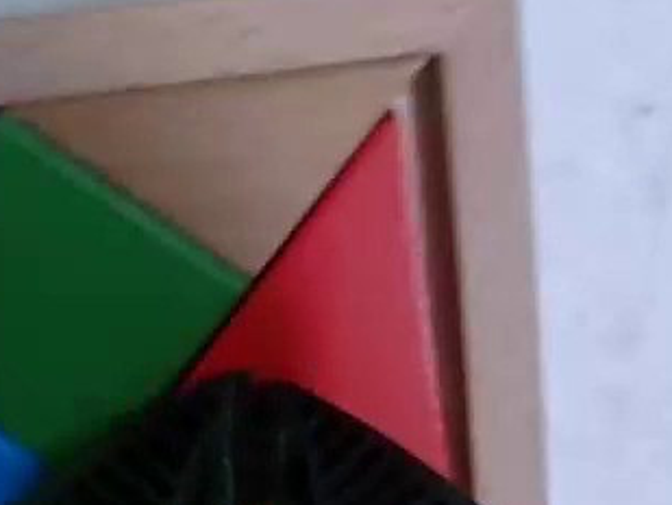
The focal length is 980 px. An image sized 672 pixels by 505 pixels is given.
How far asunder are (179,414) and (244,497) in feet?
0.04

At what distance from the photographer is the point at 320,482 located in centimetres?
10.5

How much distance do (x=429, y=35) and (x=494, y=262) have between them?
0.094 ft

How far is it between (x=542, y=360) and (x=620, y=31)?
0.146ft

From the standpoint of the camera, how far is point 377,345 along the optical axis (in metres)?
0.12

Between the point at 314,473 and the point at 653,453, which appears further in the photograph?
the point at 653,453

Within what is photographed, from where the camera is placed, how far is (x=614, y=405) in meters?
0.14

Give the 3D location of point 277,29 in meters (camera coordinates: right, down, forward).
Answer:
(-0.007, -0.025, 0.109)

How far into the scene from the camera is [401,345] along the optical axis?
12.3 cm

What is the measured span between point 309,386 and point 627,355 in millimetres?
45

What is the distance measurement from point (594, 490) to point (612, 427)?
0.01m

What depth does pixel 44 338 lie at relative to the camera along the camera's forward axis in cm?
11.8

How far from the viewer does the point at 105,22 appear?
10.7 centimetres

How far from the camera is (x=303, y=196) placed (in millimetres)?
116

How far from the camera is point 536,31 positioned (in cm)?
12.1

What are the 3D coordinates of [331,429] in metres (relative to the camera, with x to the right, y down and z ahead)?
(-0.001, 0.021, 0.114)

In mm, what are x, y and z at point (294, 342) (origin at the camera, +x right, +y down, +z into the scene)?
(-5, 11, 122)

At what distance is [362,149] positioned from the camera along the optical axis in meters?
0.12

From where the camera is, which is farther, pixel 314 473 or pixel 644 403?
pixel 644 403

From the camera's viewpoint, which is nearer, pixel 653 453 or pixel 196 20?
pixel 196 20
